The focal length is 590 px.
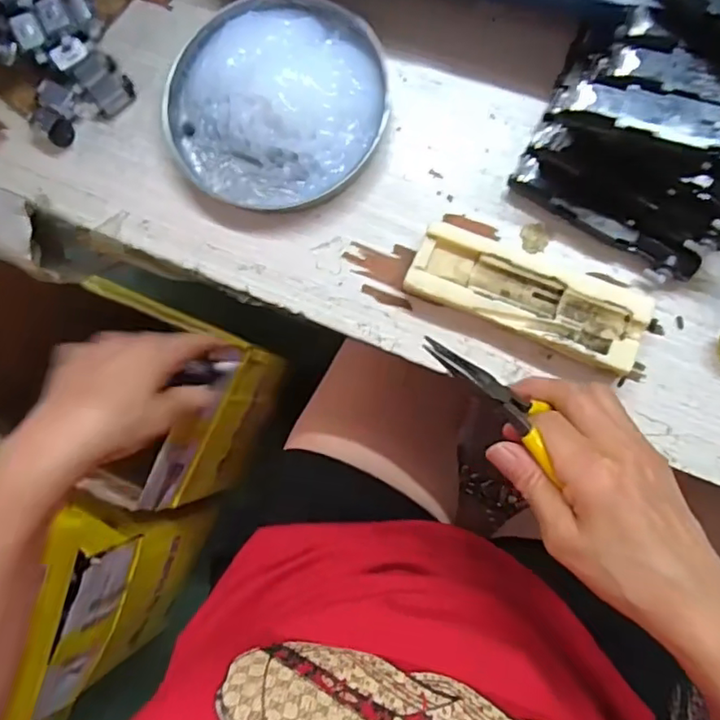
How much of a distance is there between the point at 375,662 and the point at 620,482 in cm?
13.2

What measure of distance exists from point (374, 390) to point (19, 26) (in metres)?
0.368

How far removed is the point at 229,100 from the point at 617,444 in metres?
0.312

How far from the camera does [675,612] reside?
0.249 m

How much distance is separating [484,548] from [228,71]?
0.360 m

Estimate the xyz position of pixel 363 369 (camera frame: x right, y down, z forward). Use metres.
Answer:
(0.003, 0.008, 0.523)

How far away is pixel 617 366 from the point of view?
0.332 m

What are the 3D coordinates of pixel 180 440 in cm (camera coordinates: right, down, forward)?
(-20.6, 9.2, 68.2)

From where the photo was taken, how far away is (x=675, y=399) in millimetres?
346

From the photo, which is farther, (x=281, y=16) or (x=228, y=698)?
(x=281, y=16)

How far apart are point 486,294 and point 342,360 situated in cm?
19.9

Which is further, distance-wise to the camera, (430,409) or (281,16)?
(430,409)

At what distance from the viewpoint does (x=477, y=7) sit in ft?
1.301

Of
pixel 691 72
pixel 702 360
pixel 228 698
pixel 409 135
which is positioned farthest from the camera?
pixel 409 135

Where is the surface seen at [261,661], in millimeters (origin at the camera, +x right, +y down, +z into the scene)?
(-40, 123, 245)

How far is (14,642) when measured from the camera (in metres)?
0.321

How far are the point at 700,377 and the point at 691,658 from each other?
16.2 centimetres

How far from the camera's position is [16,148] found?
414mm

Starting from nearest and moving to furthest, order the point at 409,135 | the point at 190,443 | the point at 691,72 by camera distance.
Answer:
the point at 691,72, the point at 409,135, the point at 190,443

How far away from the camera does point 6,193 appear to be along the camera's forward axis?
1.339 ft

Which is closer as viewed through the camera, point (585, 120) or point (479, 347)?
point (585, 120)

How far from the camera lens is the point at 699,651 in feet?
0.810

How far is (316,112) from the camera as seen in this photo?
0.367 meters
